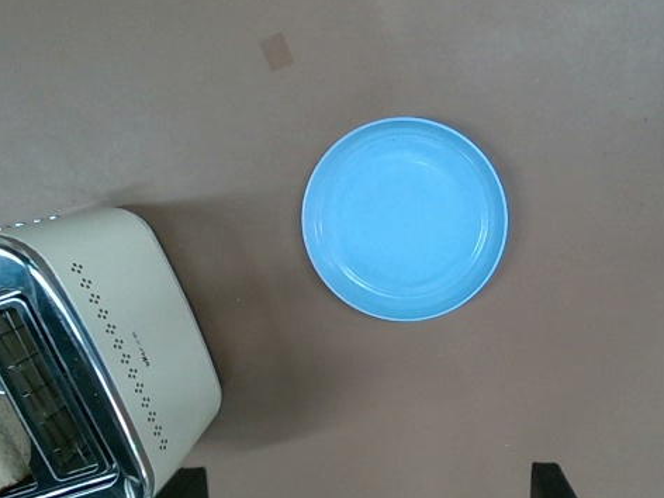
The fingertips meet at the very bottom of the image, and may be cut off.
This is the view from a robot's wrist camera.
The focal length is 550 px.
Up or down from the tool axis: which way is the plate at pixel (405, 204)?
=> up
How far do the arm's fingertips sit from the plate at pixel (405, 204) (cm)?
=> 39.4 cm
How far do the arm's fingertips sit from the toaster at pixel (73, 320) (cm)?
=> 32.6 cm
